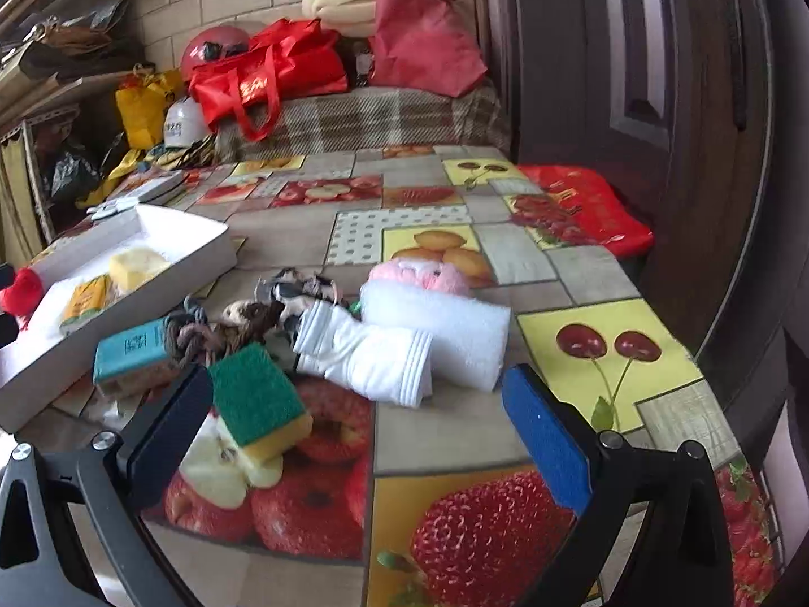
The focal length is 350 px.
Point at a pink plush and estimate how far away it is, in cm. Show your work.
Position in the image: (420, 274)
Opposite edges: (376, 265), (467, 282)
Apparent size = sqrt((467 - 376)^2 + (282 - 265)^2) = 93 px
Physical size ≈ 6.5 cm
Distance = focal length * physical size / apparent size = 350 * 6.5 / 93 = 24.5 cm
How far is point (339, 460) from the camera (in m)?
0.159
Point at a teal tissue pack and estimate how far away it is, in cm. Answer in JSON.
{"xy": [133, 347], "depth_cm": 20.2}
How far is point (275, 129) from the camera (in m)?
0.804
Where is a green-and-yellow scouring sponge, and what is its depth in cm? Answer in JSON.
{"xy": [256, 399], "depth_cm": 16.3}
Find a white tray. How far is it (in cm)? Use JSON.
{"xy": [180, 267], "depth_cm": 28.4}
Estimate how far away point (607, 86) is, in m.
0.534
